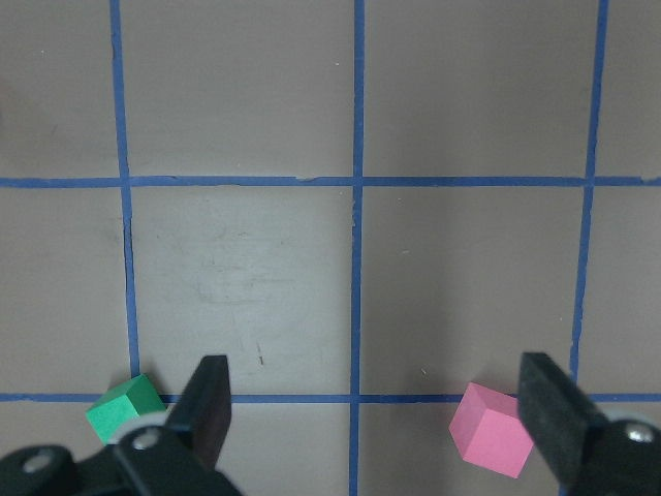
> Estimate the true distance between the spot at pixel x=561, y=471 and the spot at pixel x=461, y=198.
about 40.3 cm
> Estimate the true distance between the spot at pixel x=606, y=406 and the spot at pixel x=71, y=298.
about 59.3 cm
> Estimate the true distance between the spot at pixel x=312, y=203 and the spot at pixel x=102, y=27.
about 26.6 cm
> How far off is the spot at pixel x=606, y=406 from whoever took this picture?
about 53.3 cm
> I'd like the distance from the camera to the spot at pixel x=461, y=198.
about 49.8 cm
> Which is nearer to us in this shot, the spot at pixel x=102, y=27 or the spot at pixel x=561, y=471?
the spot at pixel x=561, y=471
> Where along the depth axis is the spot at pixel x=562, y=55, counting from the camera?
about 47.8 cm
